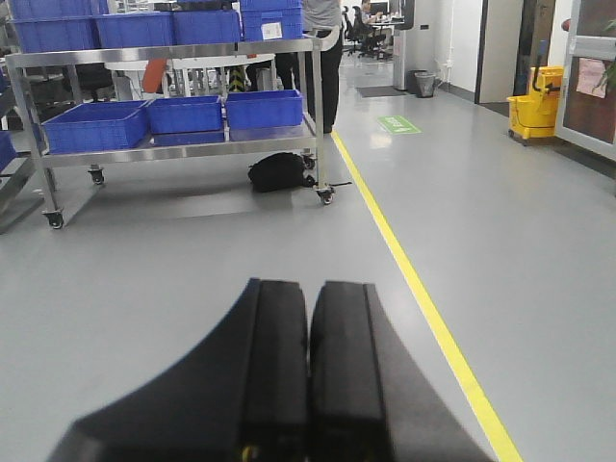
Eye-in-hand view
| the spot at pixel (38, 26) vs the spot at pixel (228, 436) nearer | The spot at pixel (228, 436). |
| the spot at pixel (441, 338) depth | 155 centimeters. |
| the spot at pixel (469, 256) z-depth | 205 centimeters. |
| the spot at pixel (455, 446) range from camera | 7 centimeters. |
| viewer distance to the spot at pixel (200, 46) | 220 centimeters. |
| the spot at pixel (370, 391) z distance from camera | 8 centimeters. |
